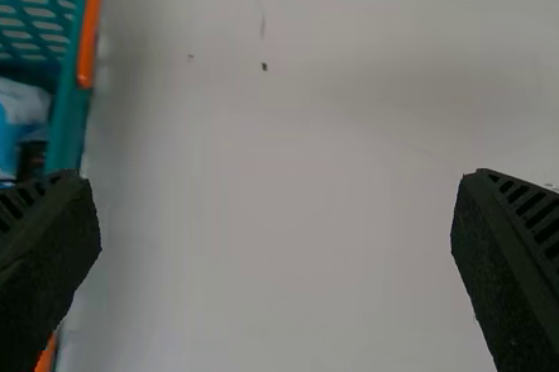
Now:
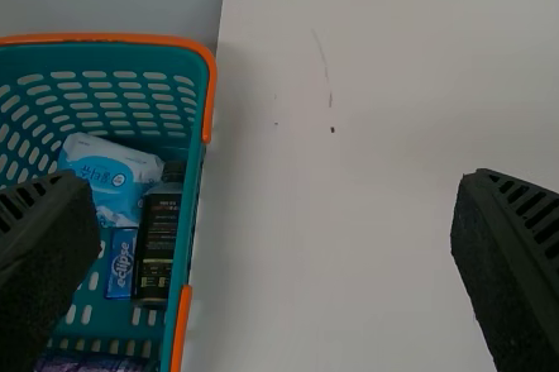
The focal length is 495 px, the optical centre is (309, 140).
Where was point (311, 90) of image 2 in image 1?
[238, 12]
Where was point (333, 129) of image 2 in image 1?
[264, 67]
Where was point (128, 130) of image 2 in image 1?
[2, 54]
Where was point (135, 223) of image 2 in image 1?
[12, 175]
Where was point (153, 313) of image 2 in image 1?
hidden
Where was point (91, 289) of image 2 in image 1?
out of view
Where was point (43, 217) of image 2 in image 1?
on the gripper
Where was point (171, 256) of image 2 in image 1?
hidden
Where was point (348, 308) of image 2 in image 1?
[277, 297]
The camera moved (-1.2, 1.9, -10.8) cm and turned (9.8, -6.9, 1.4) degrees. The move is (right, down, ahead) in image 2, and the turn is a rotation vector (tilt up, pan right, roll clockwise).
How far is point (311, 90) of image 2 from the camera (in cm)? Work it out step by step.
Match in image 1: (238, 12)
Lens distortion: small
With the camera's turn undone = (238, 12) rotated by (-9.8, 6.9, -1.4) degrees = (297, 101)
Parallax in x = 297 - 311 = -14 px
Pixels from centre = 297 - 309 = -12 px
Depth = (focal length * move right - pixels from centre * move ahead) / parallax = (495 * (-1.2) - (-12) * (-10.8)) / (-14) = (-594 - 129.6) / (-14) = -723.6 / (-14) = 51.7 cm
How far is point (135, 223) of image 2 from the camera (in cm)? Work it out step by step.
Match in image 1: (12, 175)
Lens distortion: small
With the camera's turn undone = (12, 175) rotated by (-9.8, 6.9, -1.4) degrees = (83, 264)
Parallax in x = 83 - 135 = -52 px
Pixels from centre = 83 - 309 = -226 px
Depth = (focal length * move right - pixels from centre * move ahead) / parallax = (495 * (-1.2) - (-226) * (-10.8)) / (-52) = (-594 - 2440.8) / (-52) = -3034.8 / (-52) = 58.4 cm
